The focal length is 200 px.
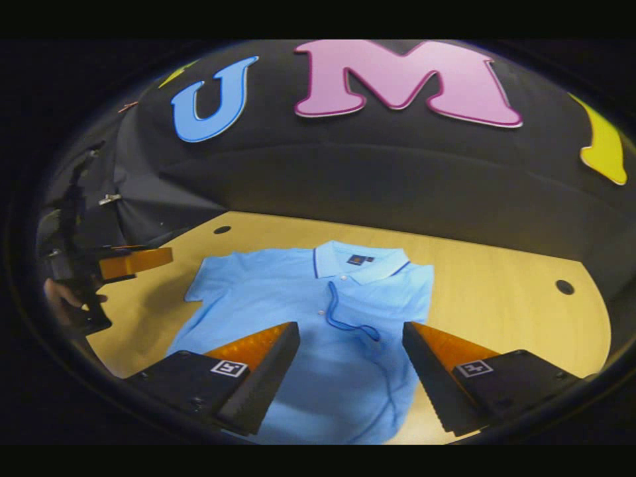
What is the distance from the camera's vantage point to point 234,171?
0.493m

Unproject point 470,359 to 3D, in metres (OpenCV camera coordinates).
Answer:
(0.075, 0.070, 0.059)

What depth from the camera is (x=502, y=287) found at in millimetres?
238

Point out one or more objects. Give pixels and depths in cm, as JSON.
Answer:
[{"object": "shirt", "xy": [270, 291], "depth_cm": 32.3}, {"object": "table", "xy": [509, 311], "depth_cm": 18.6}]

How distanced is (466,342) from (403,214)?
0.375 m

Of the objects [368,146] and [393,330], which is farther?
[368,146]

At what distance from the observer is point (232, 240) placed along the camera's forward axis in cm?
50.9

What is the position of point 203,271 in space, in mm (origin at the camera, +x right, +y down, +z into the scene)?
(-265, 75, 388)

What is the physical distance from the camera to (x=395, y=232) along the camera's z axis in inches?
18.20

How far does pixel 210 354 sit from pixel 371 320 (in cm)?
21.9

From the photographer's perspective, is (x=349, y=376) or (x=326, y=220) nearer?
(x=349, y=376)

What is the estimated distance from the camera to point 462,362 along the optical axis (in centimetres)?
5.9

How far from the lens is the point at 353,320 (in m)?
0.247

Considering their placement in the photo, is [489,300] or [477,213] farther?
[477,213]

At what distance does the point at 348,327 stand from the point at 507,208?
1.307 feet

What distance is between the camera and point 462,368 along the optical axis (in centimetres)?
5.1

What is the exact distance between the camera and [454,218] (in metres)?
0.352

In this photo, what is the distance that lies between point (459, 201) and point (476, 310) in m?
0.240
